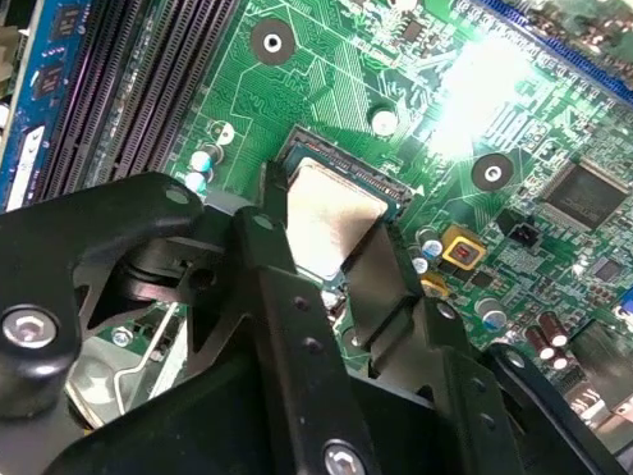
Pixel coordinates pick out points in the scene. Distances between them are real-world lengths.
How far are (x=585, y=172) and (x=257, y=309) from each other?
119 mm

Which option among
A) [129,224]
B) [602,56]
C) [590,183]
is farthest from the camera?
[590,183]

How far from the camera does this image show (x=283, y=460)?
0.209 ft

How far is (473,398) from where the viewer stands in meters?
0.092

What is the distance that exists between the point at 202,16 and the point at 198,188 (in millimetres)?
48

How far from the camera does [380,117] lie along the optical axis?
147 millimetres

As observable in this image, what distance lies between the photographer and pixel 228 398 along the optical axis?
0.233ft

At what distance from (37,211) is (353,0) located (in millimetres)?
96

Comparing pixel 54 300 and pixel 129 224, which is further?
pixel 129 224

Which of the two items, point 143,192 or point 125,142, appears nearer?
point 143,192

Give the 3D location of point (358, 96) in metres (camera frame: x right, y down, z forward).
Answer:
(0.012, -0.040, 0.147)

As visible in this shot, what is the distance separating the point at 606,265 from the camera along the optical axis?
173 millimetres

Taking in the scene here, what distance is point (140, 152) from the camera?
14.9 centimetres

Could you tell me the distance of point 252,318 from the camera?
8.8cm

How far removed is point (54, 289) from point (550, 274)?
0.158 m

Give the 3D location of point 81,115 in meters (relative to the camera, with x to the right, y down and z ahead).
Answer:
(-0.067, -0.035, 0.142)

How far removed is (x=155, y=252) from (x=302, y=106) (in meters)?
0.068

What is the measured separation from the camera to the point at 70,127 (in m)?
0.143

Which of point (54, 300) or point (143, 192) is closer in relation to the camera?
point (54, 300)

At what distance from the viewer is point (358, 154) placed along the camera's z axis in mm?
155

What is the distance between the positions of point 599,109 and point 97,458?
0.503ft

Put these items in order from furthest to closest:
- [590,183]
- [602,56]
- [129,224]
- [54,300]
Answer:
[590,183], [602,56], [129,224], [54,300]

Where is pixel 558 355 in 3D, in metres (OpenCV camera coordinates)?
(0.088, 0.043, 0.188)
